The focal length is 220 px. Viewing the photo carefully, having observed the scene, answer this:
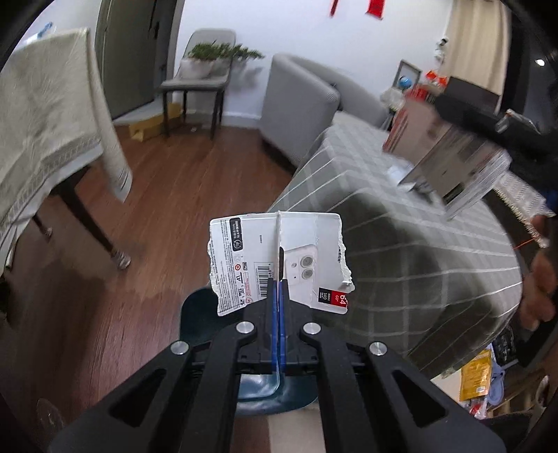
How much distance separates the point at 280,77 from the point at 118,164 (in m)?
0.946

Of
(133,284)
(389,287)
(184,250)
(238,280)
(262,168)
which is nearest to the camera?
(238,280)

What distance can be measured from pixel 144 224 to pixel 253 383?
2.284ft

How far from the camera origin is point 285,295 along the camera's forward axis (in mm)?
105

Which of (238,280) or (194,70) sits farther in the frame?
(194,70)

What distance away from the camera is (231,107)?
1477mm

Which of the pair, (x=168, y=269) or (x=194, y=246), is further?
(x=194, y=246)

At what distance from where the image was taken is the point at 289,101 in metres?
0.957

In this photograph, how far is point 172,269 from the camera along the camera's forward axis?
650mm

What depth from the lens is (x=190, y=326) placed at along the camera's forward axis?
1.152 ft

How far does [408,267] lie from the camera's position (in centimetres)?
16.9

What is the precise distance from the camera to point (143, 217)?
0.766 meters

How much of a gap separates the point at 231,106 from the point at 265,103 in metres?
0.509

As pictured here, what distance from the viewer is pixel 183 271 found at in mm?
657

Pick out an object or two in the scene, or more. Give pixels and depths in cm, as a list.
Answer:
- dark teal bin [195, 314]: 36.8 cm
- torn white phone-box card [251, 258]: 14.6 cm

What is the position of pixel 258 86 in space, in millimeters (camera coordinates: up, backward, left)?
(1102, -1359, 141)

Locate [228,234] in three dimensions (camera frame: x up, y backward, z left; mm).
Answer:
(-3, -143, 33)

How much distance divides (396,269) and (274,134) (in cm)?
113.4
